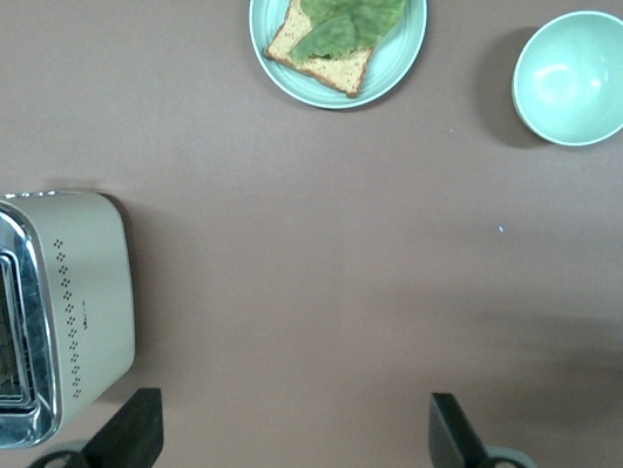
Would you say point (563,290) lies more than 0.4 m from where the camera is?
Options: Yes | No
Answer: Yes
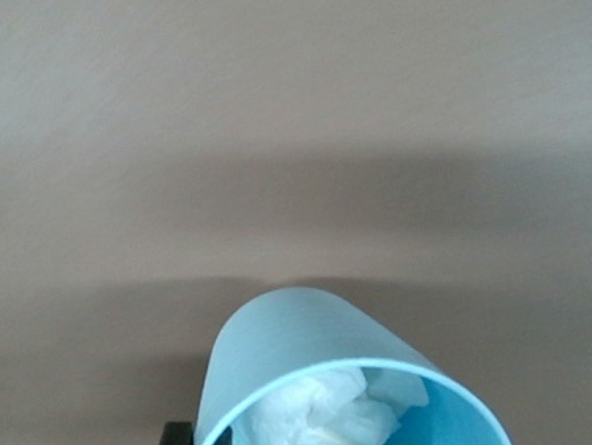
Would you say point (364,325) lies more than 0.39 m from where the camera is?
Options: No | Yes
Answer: No
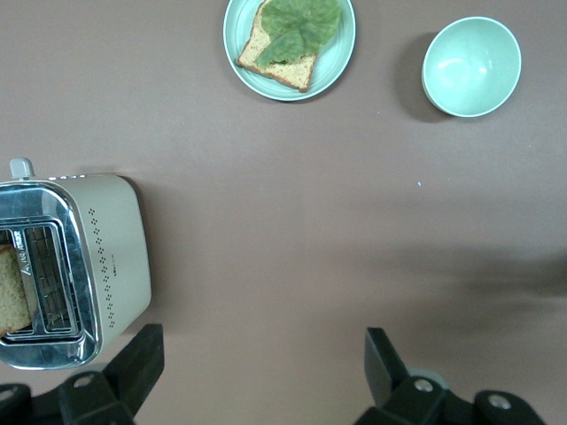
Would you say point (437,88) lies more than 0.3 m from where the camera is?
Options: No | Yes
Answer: Yes
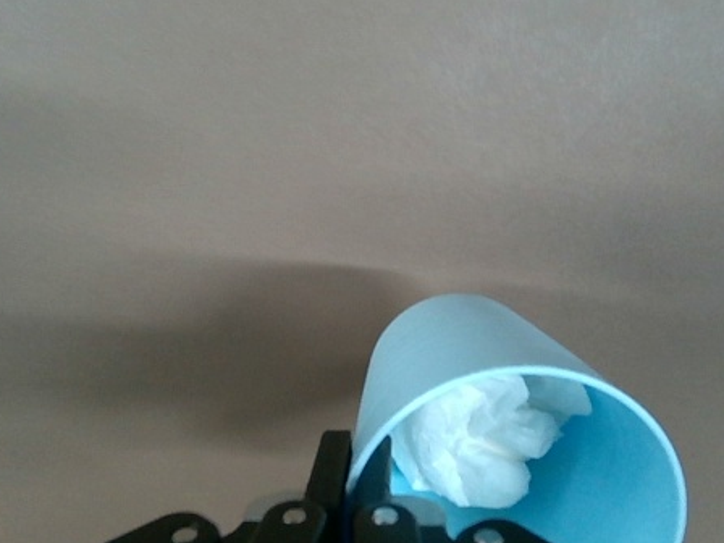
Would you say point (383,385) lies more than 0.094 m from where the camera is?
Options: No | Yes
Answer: Yes
